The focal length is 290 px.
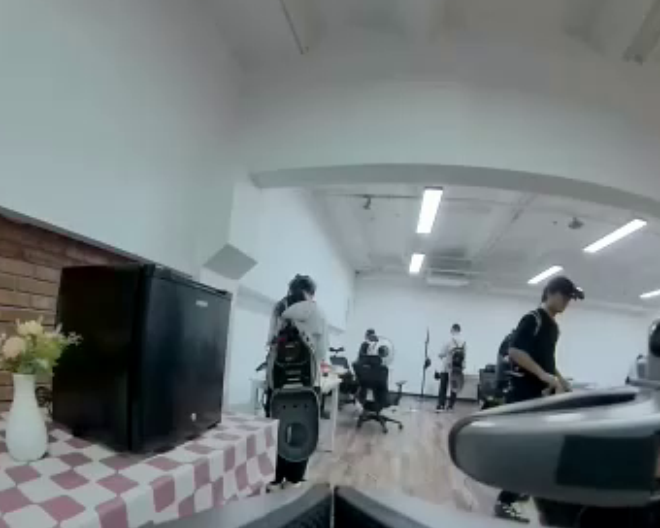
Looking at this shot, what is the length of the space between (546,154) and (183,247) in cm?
222.3

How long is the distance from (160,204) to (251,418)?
3.882ft

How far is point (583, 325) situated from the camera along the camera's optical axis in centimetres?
454.1

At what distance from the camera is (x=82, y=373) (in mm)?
620

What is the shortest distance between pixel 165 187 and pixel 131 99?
0.477 metres

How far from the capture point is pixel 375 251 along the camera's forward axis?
5.721m

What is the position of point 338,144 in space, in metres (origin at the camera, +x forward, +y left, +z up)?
(1.871, -0.054, 0.757)

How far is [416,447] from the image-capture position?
2940 mm

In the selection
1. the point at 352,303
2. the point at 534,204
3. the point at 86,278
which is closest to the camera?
the point at 86,278

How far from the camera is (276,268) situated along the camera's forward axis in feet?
9.599

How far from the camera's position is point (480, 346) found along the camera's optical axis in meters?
5.193

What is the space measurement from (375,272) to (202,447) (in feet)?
17.683

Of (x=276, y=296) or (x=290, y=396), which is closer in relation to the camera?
(x=290, y=396)

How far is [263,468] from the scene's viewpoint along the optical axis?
0.909 metres

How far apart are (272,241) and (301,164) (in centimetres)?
110.6

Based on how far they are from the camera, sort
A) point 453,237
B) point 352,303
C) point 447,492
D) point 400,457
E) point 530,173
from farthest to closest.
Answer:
1. point 352,303
2. point 453,237
3. point 400,457
4. point 447,492
5. point 530,173

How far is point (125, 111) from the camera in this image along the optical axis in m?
1.207

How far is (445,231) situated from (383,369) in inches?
101.98

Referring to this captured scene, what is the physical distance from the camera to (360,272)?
6007mm

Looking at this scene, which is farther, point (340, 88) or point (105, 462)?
point (340, 88)

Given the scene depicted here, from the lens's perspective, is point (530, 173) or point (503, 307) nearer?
point (530, 173)

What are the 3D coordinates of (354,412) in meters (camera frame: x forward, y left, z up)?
(4.438, -0.414, -2.461)

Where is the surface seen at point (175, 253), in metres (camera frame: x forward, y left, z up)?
(1.580, 0.867, 0.089)
